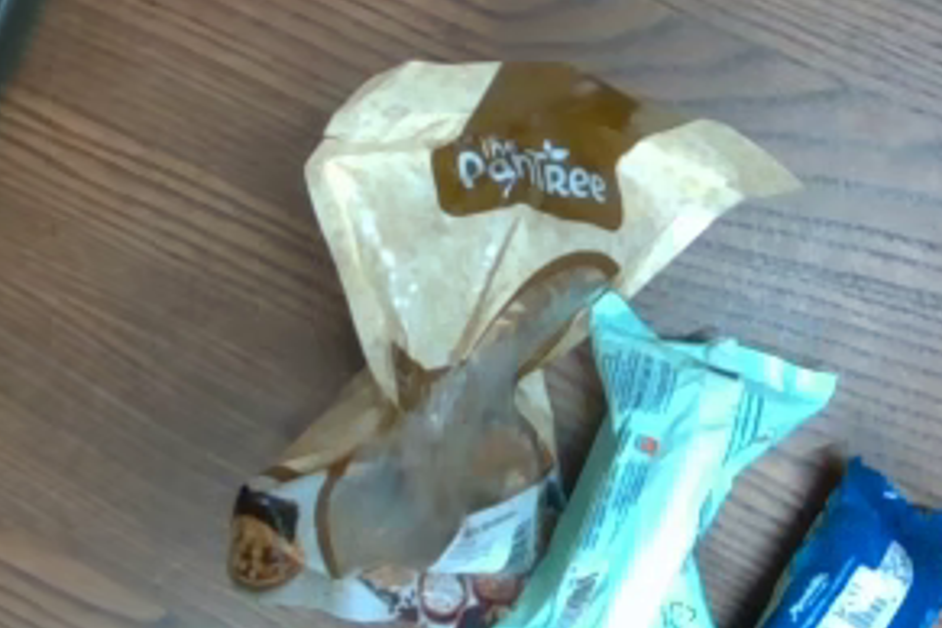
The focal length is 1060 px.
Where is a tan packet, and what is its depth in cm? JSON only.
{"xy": [516, 189], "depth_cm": 31.3}
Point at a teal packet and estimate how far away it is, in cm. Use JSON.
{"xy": [710, 399], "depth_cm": 33.4}
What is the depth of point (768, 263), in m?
0.371
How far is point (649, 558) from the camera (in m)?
0.326
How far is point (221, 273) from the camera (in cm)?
40.3
